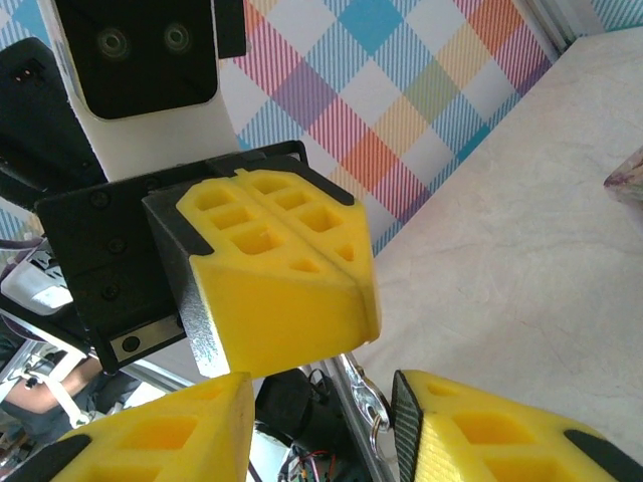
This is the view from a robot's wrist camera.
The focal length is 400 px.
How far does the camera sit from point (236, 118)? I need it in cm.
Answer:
68.4 cm
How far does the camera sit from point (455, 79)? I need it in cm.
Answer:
75.3 cm
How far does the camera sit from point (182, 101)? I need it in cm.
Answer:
12.7 cm
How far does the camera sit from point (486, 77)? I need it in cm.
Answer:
76.6 cm
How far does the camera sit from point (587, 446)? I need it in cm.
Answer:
6.0 cm
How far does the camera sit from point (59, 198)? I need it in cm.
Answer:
11.2 cm
